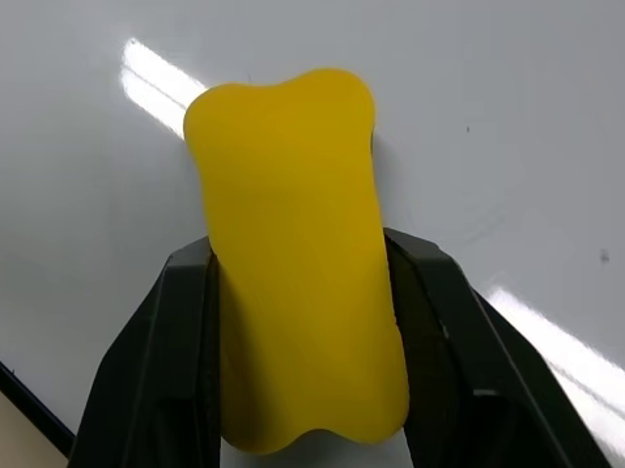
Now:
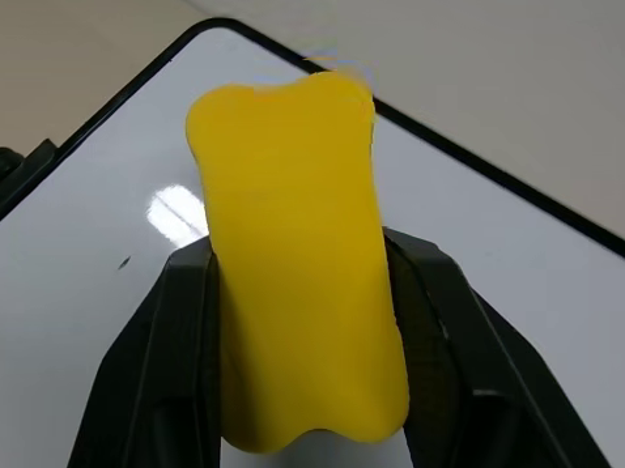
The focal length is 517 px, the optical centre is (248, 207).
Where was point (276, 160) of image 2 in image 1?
moved
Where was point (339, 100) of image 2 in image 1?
moved
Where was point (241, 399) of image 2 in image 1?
on the gripper
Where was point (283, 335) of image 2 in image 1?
moved
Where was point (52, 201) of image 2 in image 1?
out of view
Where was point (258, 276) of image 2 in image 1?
moved
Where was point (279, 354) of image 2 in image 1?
moved
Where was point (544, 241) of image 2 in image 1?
out of view
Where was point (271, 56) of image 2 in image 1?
out of view
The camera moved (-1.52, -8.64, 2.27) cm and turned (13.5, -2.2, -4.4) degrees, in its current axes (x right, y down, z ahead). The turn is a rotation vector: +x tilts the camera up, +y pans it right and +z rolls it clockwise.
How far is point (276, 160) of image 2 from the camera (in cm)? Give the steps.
Same point in image 1: it moved, so can't triangulate
Depth by eye ≈ 9.5 cm
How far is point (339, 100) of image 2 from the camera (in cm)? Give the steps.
Same point in image 1: it moved, so can't triangulate
Depth by eye ≈ 9.8 cm
